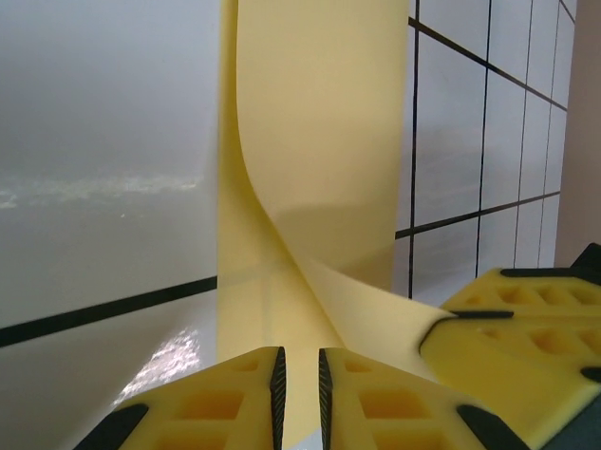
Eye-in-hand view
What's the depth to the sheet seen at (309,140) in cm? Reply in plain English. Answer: Seen from the camera, the sheet seen at (309,140) lies at a depth of 13.3 centimetres.
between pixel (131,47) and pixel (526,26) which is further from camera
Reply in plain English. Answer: Checking pixel (131,47) against pixel (526,26), the farther from the camera turns out to be pixel (526,26).
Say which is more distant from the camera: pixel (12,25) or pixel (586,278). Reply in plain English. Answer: Of pixel (12,25) and pixel (586,278), the camera is farther from pixel (586,278).
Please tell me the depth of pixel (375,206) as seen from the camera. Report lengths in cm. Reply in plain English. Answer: Pixel (375,206) is at a depth of 16.7 centimetres.
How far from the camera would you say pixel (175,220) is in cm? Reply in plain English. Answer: Relative to the camera, pixel (175,220) sits at a depth of 9.8 centimetres.
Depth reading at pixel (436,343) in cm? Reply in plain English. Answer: Relative to the camera, pixel (436,343) sits at a depth of 11.0 centimetres.
